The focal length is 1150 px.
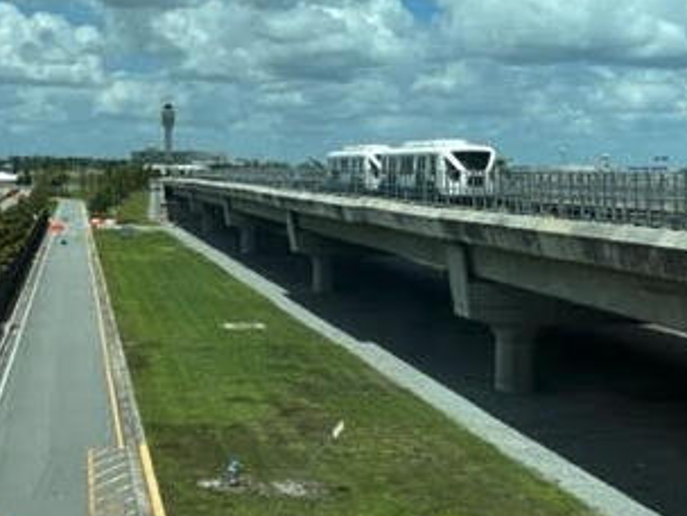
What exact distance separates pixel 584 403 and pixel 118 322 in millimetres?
27691

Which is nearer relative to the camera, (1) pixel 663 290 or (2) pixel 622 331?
(1) pixel 663 290

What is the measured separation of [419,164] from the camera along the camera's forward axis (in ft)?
241

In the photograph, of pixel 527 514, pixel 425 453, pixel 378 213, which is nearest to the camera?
pixel 527 514

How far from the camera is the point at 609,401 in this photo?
4223 cm

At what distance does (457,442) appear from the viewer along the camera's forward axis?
35.6 meters

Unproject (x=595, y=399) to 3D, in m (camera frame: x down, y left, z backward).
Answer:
(5.07, -9.00, -42.50)

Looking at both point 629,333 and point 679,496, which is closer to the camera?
point 679,496

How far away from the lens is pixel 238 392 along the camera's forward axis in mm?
42630

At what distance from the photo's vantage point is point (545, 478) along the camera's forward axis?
31980 millimetres

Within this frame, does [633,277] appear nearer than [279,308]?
Yes

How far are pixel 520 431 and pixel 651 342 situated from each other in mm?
19031

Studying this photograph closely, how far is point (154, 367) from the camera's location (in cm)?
4729

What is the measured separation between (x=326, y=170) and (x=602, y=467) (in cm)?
4793

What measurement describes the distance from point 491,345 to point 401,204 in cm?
891

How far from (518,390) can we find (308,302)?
29.9 m

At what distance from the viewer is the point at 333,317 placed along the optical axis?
213ft

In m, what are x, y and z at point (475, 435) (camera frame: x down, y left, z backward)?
(5.56, -4.10, -36.69)

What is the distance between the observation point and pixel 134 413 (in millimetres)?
38491

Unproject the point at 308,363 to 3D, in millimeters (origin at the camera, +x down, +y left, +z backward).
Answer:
(4510, 1537, -49389)

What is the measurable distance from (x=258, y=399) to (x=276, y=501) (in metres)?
13.0

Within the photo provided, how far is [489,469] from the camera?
3244 centimetres

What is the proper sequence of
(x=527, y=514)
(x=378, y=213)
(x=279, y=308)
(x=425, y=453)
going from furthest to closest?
(x=279, y=308), (x=378, y=213), (x=425, y=453), (x=527, y=514)
